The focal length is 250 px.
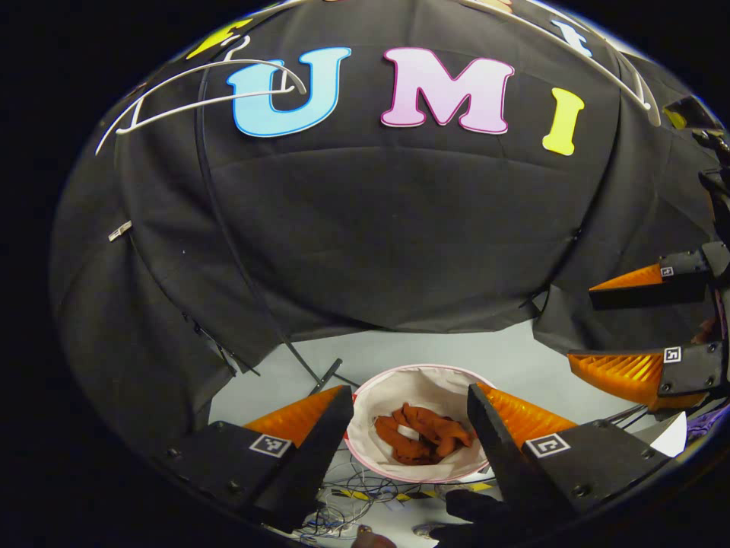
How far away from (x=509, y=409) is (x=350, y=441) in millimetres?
430

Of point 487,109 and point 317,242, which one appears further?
point 317,242

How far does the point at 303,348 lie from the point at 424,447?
855 mm

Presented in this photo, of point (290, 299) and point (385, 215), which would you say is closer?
point (385, 215)

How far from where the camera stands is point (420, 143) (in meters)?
0.549

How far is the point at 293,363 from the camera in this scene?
1.149 meters

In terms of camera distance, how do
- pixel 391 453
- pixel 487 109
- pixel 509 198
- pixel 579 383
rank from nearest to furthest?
pixel 487 109 → pixel 391 453 → pixel 509 198 → pixel 579 383

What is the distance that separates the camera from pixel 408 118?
49.9 cm

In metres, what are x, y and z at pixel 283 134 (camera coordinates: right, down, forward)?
(-0.235, -0.409, 0.515)

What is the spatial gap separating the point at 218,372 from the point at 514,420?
53.75 inches

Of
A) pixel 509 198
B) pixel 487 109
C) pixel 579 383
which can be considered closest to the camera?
pixel 487 109

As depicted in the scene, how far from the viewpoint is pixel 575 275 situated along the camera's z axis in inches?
32.64

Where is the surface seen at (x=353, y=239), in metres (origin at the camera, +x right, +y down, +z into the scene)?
(-0.040, -0.125, 0.773)

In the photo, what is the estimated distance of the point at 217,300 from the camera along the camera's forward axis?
0.903 meters

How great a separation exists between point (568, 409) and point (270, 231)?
4.991ft

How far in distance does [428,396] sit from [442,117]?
905mm

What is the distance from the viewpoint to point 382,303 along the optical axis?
3.312 feet

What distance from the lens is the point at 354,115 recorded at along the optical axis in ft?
1.621

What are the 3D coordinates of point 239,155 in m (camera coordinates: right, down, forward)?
(-0.372, -0.368, 0.540)

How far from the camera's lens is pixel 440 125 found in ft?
1.661

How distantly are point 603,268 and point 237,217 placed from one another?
1.443 meters

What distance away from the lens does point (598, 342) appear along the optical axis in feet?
2.098

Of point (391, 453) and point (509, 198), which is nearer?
point (391, 453)
